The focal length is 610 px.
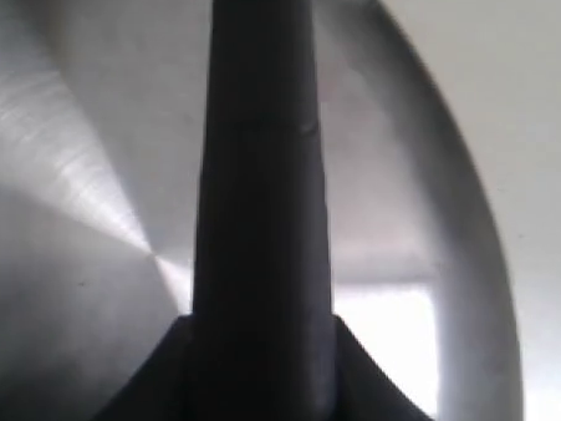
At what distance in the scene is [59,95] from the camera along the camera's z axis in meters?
0.15

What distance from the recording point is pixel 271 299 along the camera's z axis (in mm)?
81

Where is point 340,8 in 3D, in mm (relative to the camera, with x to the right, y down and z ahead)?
(22, -74, 225)

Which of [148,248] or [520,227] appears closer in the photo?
[148,248]

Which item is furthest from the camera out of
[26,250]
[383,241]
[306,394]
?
[383,241]

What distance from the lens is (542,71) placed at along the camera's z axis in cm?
32.6

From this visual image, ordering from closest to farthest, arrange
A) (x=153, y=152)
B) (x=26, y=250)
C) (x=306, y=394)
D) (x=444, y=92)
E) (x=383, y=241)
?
(x=306, y=394)
(x=26, y=250)
(x=153, y=152)
(x=383, y=241)
(x=444, y=92)

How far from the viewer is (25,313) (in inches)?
5.07

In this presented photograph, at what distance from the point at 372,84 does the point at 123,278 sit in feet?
0.41

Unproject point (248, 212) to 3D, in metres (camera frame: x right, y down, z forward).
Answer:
(-0.004, 0.000, 0.084)

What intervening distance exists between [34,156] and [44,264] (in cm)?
2.5

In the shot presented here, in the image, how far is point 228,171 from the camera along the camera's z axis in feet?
0.28

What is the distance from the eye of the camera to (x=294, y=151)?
88mm

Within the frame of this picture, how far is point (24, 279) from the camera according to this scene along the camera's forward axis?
0.427ft

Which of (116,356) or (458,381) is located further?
(458,381)

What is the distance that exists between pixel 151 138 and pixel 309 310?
9.1cm

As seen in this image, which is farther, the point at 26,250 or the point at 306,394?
the point at 26,250

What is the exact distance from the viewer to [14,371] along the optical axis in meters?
0.12

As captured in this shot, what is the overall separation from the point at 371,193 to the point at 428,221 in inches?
1.11

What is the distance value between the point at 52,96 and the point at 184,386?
0.09 metres

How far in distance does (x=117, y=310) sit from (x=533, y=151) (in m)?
0.23

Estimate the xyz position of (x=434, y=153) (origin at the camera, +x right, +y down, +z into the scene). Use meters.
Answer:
(0.059, -0.022, 0.236)

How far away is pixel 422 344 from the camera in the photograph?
0.664 feet
